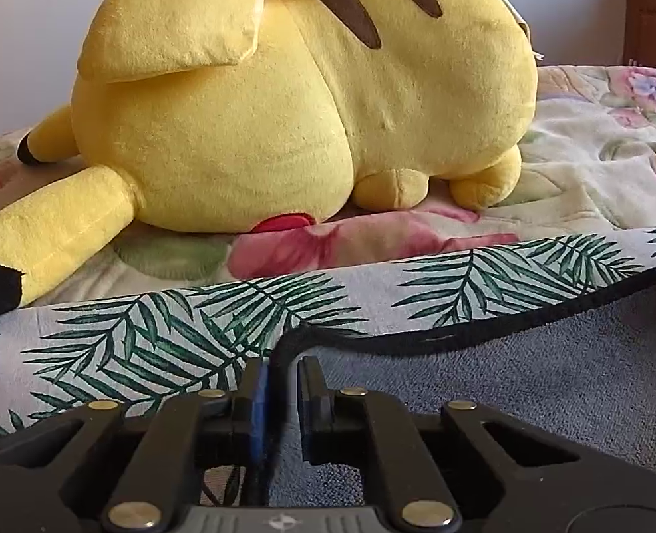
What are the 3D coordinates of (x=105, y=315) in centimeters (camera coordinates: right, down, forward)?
(-12.0, 2.7, 24.9)

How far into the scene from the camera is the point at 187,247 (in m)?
0.330

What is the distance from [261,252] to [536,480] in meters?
0.277

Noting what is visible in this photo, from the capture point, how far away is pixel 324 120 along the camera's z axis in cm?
33.2

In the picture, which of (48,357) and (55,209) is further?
(55,209)

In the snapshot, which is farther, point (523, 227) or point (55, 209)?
point (523, 227)

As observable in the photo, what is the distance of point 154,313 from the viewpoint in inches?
9.95

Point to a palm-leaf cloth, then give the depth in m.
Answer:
(148,333), 0.240 m

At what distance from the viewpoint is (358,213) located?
1.243 feet

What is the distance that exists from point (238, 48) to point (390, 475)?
278 millimetres

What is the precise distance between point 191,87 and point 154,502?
0.277 metres

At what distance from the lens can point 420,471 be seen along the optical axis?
0.236 ft

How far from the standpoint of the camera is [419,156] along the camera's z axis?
368 mm

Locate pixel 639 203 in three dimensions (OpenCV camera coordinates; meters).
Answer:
(0.294, -0.056, 0.396)

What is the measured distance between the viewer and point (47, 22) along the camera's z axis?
42.06 inches

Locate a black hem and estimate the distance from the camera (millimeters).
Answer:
[458, 337], 222 millimeters

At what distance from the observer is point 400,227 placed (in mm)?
351

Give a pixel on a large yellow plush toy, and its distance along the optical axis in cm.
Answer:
(301, 87), 32.1 cm

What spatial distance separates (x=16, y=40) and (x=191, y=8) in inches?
47.60

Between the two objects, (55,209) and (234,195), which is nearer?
(55,209)
